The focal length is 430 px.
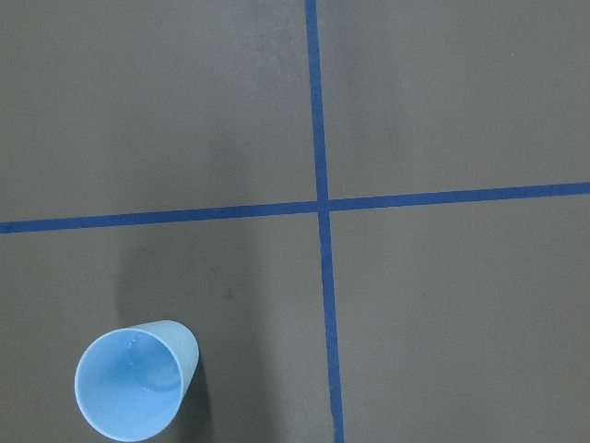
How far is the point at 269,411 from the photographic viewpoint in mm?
372

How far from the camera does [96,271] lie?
1.240ft

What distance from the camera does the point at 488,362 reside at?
14.51 inches

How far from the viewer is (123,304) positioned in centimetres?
37.7

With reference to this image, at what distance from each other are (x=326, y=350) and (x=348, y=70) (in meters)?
0.247

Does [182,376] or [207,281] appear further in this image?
[207,281]

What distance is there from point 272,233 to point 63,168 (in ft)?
0.645

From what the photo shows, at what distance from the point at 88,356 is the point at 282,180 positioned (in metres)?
0.202

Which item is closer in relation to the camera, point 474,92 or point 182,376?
point 182,376

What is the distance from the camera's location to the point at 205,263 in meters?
0.376

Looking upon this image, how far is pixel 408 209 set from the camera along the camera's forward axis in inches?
14.67

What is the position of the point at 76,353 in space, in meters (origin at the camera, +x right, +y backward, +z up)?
(-0.194, -0.377, -0.119)

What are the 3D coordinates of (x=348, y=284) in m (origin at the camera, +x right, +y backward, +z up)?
(0.046, -0.372, -0.057)

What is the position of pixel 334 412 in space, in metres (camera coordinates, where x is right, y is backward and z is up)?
(0.034, -0.370, -0.167)

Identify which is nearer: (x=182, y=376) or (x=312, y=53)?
(x=182, y=376)

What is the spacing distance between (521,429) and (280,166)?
1.016ft

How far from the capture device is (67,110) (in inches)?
15.03

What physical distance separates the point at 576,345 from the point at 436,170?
0.194 m

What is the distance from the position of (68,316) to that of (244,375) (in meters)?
0.165

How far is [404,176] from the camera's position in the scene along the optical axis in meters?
0.373

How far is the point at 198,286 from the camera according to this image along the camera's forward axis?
0.376 m
